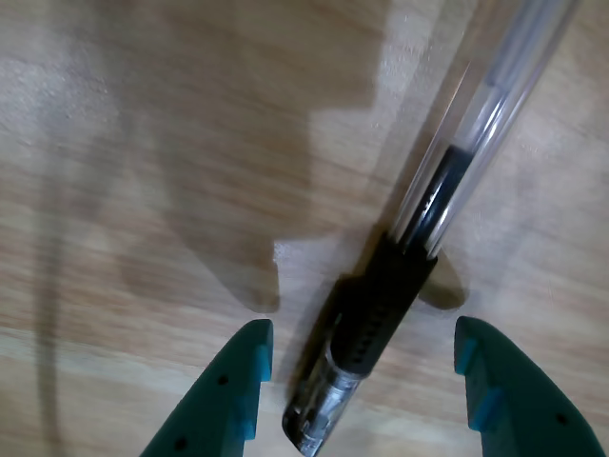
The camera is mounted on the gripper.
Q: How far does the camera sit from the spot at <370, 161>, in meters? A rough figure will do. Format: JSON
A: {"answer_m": 0.10}
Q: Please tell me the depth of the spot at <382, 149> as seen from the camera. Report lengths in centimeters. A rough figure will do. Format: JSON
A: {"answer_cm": 10}
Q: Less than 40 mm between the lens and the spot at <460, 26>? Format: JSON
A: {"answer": false}
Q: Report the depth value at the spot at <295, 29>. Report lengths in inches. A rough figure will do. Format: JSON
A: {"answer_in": 3}
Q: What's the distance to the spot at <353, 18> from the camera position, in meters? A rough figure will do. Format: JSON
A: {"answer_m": 0.08}
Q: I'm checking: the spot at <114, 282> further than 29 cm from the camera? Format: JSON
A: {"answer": false}
